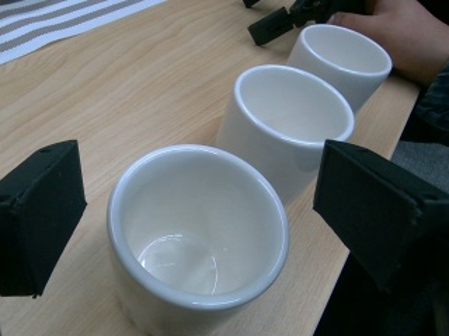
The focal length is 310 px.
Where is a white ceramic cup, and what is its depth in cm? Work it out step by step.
Pixel: (334, 52)
Endpoints: (301, 31), (378, 87)
Size in the image = √((378 − 301)² + (87 − 31)²) = 95 px
Physical size ≈ 6.2 cm
Depth = focal length × physical size ÷ size in the image = 310 × 6.2 ÷ 95 = 20.2 cm
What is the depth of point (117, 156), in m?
0.204
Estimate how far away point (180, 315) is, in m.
0.102
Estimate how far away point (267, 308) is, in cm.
15.9
